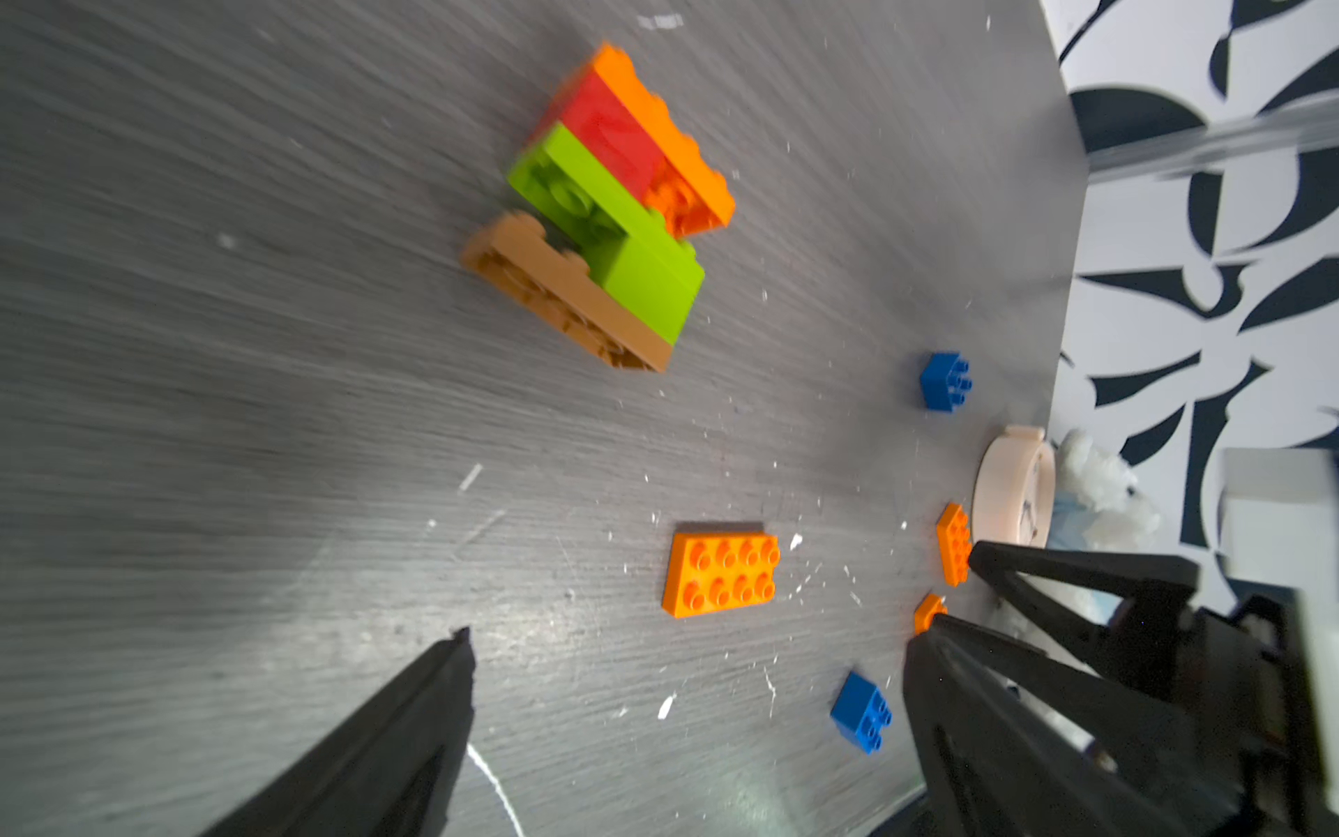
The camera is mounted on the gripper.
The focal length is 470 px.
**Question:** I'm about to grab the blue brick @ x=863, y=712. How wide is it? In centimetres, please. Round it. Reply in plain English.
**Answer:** Edge to edge, the blue brick @ x=863, y=712 spans 4 cm.

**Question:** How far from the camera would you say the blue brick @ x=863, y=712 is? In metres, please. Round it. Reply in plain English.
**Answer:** The estimated depth of the blue brick @ x=863, y=712 from the camera is 0.30 m.

